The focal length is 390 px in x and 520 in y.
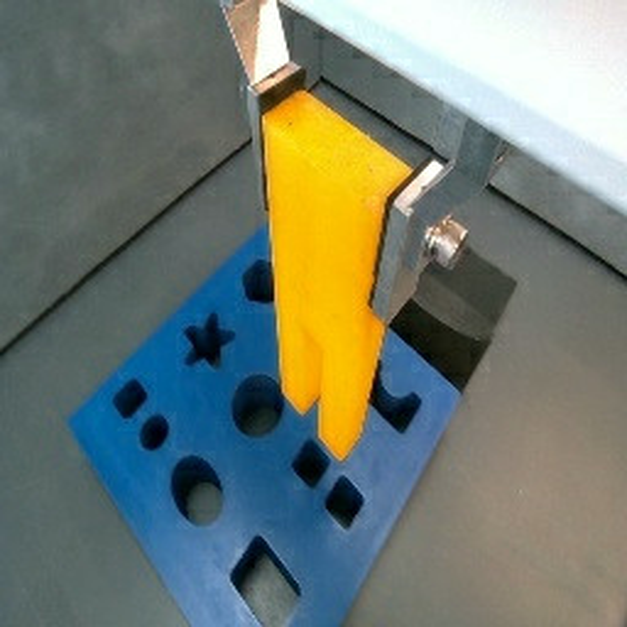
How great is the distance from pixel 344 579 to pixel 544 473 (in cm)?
20.5

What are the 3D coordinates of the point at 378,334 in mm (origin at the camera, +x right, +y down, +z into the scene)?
(30, 6, 162)

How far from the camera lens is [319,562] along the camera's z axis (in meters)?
0.261

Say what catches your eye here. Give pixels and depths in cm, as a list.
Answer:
- blue block (226, 471): 28.6 cm

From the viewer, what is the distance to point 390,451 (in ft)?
0.970

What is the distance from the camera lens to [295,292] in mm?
172

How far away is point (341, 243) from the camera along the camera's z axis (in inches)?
5.19

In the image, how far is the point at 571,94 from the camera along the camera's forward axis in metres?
0.063

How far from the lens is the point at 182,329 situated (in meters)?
0.341

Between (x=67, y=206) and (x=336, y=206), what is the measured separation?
1.295 ft

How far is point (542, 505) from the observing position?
32.5 centimetres

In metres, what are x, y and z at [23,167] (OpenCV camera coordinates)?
(-0.288, -0.113, 0.386)

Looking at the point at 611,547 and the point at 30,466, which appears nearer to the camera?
the point at 611,547

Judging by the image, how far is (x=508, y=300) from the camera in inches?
15.55

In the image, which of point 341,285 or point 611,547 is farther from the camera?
point 611,547

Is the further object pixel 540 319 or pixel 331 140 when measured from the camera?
pixel 540 319

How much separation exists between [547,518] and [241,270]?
315 millimetres

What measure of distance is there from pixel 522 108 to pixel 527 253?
1.476 feet
